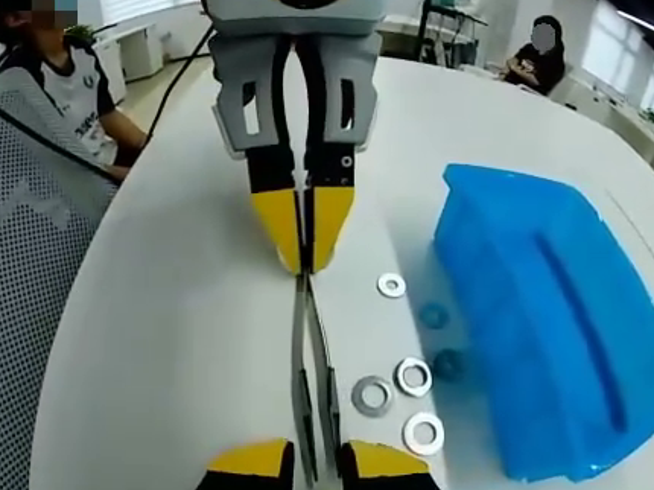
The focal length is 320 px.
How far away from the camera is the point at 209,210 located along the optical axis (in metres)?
0.210

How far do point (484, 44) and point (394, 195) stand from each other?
12.868ft

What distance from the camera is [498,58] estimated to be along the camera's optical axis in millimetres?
2969

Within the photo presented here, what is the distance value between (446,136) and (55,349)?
1.282 feet

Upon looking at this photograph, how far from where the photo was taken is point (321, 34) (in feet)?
0.435

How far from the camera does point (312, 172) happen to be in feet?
0.503

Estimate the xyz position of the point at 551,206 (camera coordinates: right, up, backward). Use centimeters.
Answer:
(16.1, 3.5, -19.1)

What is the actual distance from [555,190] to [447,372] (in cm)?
15.2

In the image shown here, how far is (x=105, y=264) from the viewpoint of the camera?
0.172 m

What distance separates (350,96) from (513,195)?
12.1cm

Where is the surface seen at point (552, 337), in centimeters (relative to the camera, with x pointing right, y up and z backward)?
(13.6, -4.9, -15.3)

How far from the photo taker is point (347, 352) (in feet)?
0.471

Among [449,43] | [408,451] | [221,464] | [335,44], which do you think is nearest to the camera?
[221,464]

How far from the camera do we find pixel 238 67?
134mm

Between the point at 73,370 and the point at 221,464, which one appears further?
the point at 73,370

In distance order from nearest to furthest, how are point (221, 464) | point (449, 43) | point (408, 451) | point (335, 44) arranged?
point (221, 464)
point (408, 451)
point (335, 44)
point (449, 43)

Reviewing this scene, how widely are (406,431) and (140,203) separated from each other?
23.1cm

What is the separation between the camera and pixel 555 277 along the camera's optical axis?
186 mm

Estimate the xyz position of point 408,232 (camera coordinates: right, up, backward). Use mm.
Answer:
(53, 9, -206)

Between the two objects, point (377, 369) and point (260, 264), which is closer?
point (377, 369)

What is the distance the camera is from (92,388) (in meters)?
0.116

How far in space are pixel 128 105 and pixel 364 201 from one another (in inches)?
130.65
